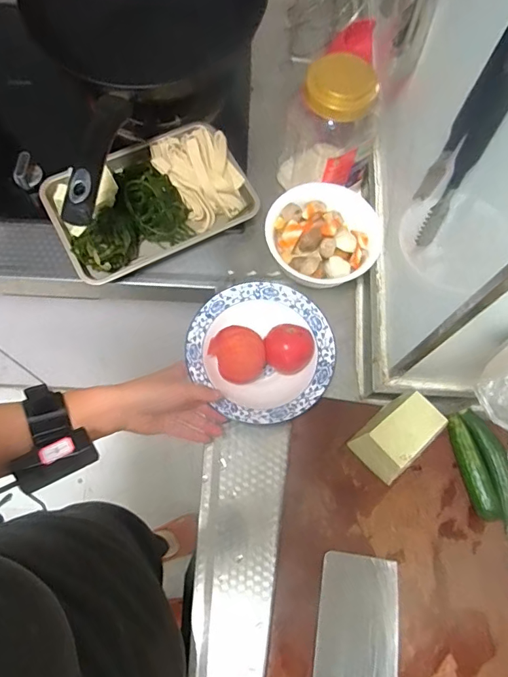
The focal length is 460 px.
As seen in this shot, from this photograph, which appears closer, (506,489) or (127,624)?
(127,624)

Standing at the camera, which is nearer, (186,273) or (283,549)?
(283,549)

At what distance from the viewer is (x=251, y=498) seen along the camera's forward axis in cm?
78.4

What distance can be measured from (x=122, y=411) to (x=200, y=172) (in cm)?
35.5

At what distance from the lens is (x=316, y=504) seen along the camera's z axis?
513 millimetres

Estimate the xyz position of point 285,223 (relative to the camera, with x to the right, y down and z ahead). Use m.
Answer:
(0.039, -0.145, 0.602)

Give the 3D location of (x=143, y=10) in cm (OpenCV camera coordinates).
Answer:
(-17.6, -51.3, 76.8)

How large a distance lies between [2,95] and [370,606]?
88.5 centimetres

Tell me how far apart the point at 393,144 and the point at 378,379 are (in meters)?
0.320

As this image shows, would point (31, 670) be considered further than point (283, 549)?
No

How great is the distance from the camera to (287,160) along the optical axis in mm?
689

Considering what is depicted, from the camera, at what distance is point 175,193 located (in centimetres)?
64.4

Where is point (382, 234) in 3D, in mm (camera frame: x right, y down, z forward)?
(169, -134, 622)

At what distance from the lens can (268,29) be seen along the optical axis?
0.814 meters

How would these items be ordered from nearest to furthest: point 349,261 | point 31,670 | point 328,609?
point 31,670
point 328,609
point 349,261

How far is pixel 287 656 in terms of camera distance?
1.480 ft

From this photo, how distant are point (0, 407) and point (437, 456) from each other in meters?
0.476

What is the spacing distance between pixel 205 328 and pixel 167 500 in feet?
2.889

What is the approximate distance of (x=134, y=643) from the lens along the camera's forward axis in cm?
34.8

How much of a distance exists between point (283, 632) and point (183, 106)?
727 mm

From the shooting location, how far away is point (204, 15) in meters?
0.791

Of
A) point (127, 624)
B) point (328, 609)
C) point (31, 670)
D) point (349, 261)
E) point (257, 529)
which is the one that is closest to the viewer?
point (31, 670)

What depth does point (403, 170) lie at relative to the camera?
63.5 centimetres
